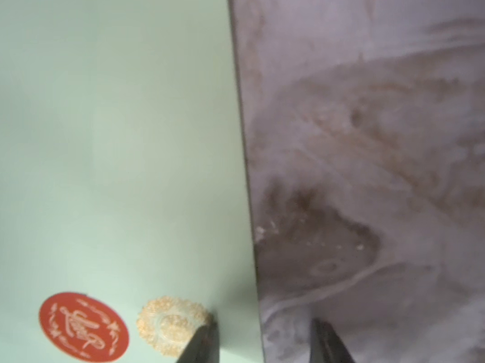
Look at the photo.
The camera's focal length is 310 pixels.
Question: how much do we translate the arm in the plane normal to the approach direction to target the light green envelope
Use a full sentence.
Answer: Move 56mm to the left and 63mm up to align with the light green envelope.

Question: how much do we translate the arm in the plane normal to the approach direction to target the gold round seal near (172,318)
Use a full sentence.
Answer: Move 30mm to the left and 4mm up to align with the gold round seal near (172,318).

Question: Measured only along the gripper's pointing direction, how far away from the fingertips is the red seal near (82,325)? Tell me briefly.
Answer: The red seal near (82,325) is 7mm ahead.

